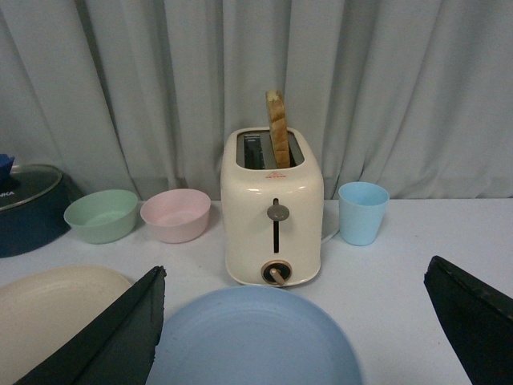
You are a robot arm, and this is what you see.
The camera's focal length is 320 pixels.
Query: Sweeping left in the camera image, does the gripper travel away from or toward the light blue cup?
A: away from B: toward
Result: A
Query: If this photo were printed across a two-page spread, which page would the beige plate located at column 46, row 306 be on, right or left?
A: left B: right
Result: A
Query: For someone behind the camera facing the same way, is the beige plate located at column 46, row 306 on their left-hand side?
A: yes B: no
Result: A
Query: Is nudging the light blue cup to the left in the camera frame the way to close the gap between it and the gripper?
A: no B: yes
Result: B
